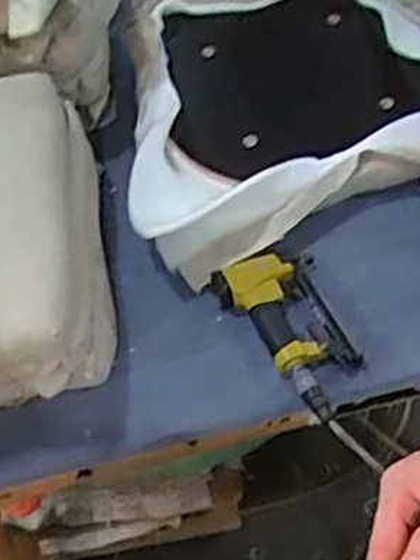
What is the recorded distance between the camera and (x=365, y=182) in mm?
1142

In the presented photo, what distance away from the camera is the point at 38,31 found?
44.97 inches

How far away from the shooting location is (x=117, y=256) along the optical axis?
1.061 m

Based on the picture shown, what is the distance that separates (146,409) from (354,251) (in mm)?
361

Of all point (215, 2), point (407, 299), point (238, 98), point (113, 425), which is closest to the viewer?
point (113, 425)

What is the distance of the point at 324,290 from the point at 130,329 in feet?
0.842

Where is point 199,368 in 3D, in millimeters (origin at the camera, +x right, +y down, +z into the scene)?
(-12, 111, 1016)

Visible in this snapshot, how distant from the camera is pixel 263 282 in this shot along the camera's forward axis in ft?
3.454

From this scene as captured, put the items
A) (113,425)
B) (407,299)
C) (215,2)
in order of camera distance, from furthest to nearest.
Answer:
(215,2) > (407,299) > (113,425)

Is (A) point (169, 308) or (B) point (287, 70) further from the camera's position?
(B) point (287, 70)

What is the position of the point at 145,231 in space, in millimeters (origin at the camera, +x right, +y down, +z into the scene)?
(-83, -62, 1046)

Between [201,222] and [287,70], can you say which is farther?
[287,70]

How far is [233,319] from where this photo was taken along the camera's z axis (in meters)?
1.041

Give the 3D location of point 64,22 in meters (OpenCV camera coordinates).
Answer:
(-0.202, -0.358, 1.148)

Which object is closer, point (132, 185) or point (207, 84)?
point (132, 185)

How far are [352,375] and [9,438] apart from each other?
41.8 centimetres

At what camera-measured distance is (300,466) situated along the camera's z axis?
1663 millimetres

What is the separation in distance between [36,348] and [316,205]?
0.439 meters

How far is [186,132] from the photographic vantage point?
120.3 cm

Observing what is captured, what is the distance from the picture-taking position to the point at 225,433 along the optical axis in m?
1.028

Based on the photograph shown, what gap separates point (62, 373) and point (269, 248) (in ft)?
1.040

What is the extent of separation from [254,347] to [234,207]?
0.185m

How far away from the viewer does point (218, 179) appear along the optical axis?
117.3cm
